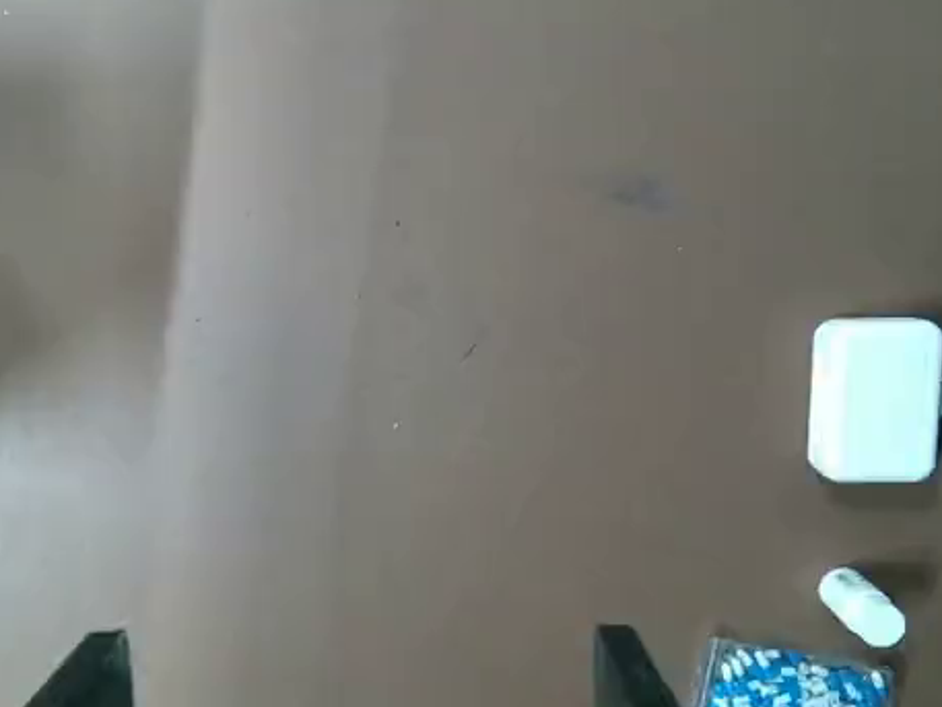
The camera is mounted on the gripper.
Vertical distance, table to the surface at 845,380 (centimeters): 3.5
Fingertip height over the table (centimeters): 40.6
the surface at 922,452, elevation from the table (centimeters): 3.9
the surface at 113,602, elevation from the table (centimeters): 0.0
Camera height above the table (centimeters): 55.1
